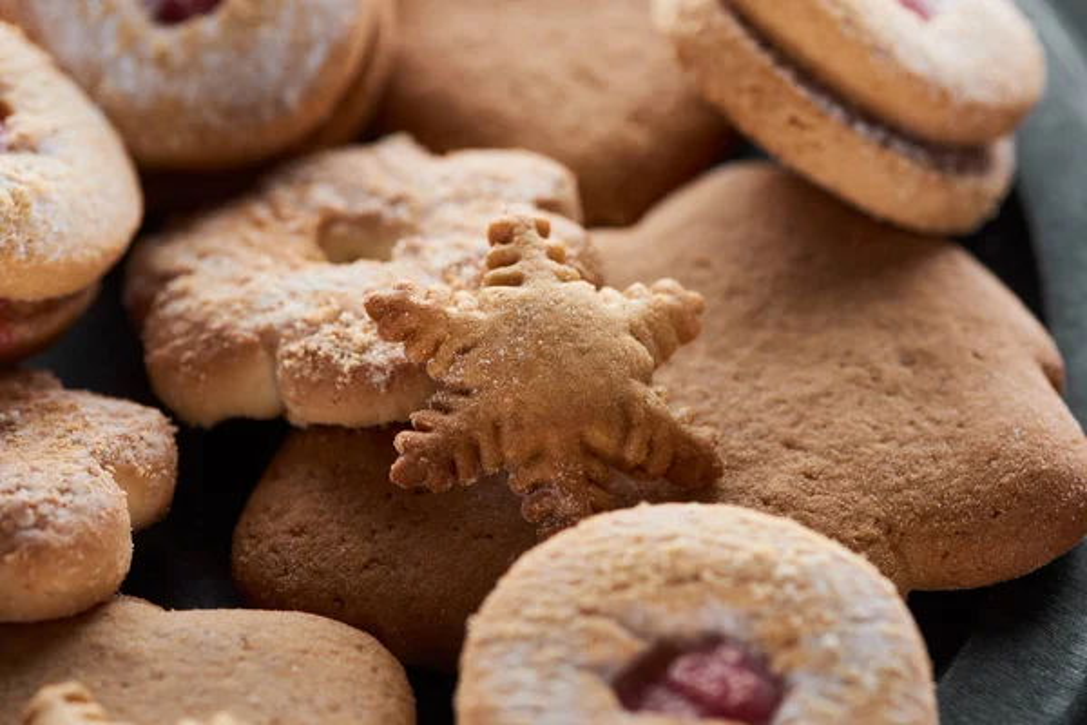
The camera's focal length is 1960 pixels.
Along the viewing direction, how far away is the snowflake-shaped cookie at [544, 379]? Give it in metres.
~0.201 m.
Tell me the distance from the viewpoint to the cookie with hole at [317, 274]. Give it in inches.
~8.8 in.
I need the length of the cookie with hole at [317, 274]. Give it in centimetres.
~5.3 cm.
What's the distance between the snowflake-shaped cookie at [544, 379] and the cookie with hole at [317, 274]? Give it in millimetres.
~37 mm.
